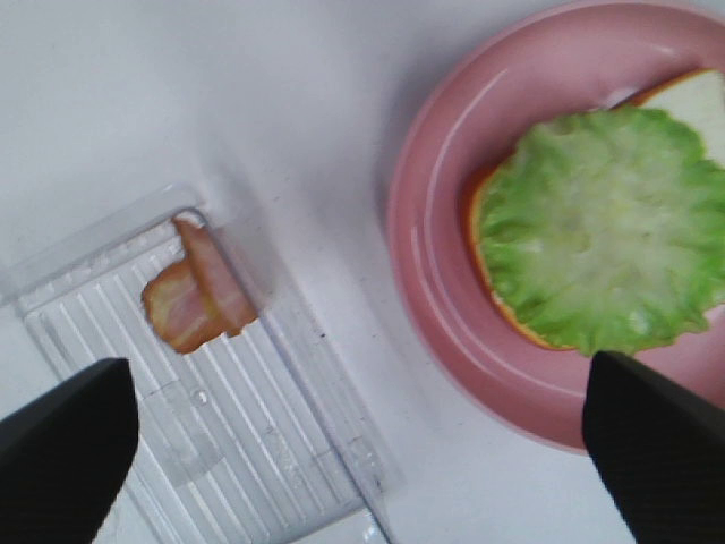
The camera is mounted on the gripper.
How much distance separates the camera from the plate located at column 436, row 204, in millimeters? I'd say 274 mm.
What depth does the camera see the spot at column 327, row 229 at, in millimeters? I'd say 283 mm.
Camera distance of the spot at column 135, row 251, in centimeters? Its depth is about 28.5 cm.
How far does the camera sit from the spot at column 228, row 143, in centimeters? I'd estimate 28.0 cm.
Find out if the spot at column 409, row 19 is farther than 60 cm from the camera no
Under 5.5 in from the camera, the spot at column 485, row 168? no
